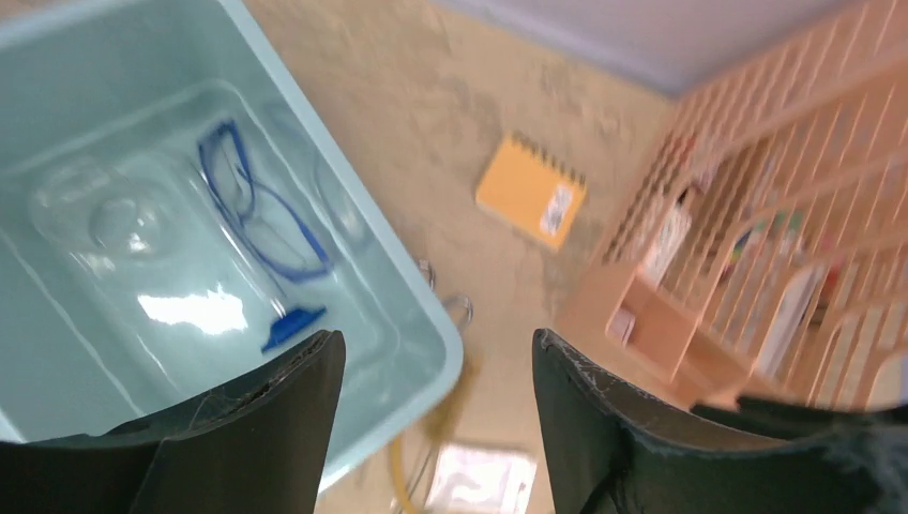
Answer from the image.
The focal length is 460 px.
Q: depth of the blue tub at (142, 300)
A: About 35.3 centimeters
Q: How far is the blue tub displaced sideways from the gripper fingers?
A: Left: 23.8 centimeters
